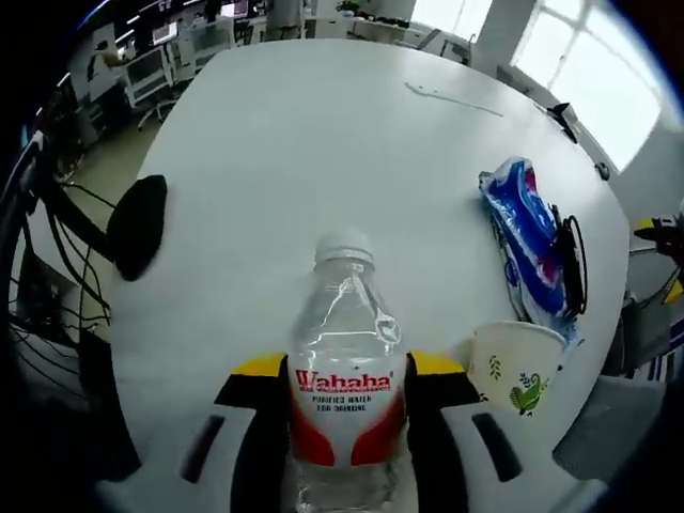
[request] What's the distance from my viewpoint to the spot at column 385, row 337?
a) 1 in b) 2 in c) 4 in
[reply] c) 4 in
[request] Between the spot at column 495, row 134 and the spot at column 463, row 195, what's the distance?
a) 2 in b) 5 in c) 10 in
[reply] c) 10 in
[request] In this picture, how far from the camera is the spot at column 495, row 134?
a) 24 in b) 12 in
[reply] b) 12 in
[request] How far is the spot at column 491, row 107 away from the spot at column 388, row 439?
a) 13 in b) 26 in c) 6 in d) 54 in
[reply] b) 26 in
